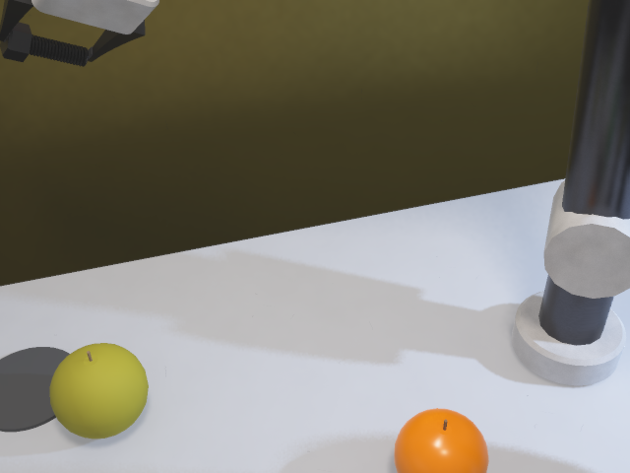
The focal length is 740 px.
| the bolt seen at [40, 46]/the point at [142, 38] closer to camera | The bolt seen at [40, 46] |
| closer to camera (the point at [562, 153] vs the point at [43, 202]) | The point at [43, 202] |
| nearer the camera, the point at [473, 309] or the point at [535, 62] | The point at [473, 309] |
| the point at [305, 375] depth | 70.4 cm |
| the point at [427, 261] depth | 83.1 cm |
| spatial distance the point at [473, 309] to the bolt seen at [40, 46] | 50.2 cm |
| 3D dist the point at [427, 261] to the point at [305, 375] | 21.3 cm |
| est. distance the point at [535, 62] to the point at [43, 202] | 74.0 cm |
